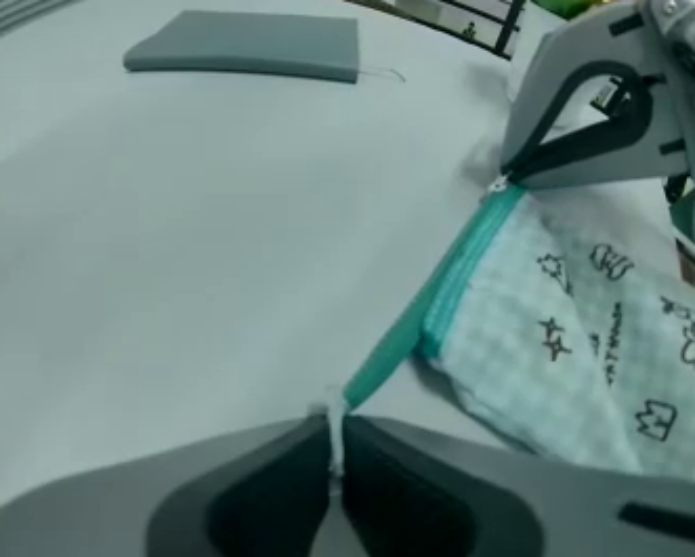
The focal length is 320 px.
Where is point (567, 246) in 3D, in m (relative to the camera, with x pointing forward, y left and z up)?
(0.143, -0.112, 0.015)

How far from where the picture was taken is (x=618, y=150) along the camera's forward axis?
0.413 ft

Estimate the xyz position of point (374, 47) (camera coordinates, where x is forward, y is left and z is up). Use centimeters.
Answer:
(29.7, -3.2, 25.2)

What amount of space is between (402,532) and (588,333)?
11.4 centimetres

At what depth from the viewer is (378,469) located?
80 millimetres

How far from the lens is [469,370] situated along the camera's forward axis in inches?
4.31

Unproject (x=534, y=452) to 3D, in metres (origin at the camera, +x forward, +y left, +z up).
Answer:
(0.105, -0.072, -0.068)

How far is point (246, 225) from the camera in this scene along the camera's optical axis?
0.149 meters

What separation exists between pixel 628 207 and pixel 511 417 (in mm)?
233

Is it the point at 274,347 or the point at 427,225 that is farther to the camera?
the point at 427,225

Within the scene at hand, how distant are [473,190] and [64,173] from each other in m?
0.259

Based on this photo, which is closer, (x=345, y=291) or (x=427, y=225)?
(x=345, y=291)

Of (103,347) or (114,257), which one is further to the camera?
(114,257)

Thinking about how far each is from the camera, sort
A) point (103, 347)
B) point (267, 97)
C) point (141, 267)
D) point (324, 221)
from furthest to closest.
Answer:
1. point (267, 97)
2. point (324, 221)
3. point (141, 267)
4. point (103, 347)

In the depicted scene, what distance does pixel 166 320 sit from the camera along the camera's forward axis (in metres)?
0.119

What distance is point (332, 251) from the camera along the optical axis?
0.489ft

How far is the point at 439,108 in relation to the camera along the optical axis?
0.238 meters

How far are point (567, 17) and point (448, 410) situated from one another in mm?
296

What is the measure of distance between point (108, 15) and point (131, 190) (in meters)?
0.447

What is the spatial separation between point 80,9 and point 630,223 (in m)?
0.831

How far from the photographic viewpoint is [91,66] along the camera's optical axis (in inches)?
8.77

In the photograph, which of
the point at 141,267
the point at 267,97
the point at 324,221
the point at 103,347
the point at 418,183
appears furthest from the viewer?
the point at 267,97

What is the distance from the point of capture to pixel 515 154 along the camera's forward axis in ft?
0.531
